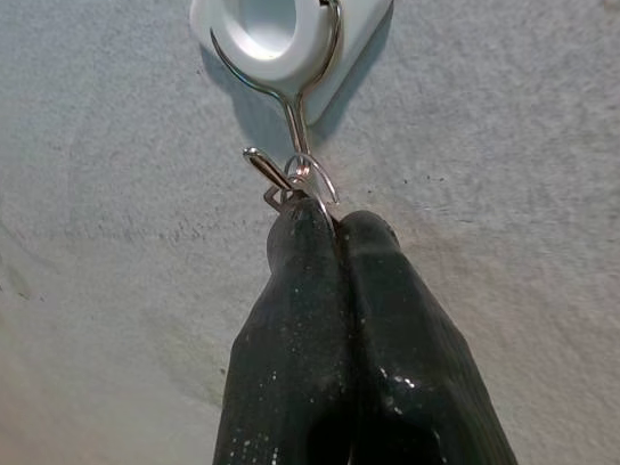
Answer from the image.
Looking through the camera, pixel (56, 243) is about 22.5 cm away.
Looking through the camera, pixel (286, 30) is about 9.4 cm away.
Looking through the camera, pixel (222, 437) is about 5.5 cm away.
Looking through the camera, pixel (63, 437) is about 45.4 cm away.
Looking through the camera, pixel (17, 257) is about 26.5 cm away.
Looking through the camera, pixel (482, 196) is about 9.6 cm away.
